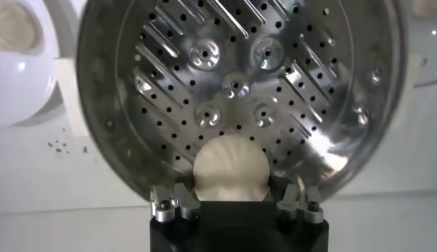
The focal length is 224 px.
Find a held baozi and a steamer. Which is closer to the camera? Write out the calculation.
Held baozi: at (231, 169), depth: about 21.3 cm
Steamer: at (235, 86), depth: about 27.2 cm
Compare the depths: 21.3 < 27.2
Answer: held baozi
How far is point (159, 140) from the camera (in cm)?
29.8
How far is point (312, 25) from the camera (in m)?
0.248
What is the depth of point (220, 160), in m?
0.216
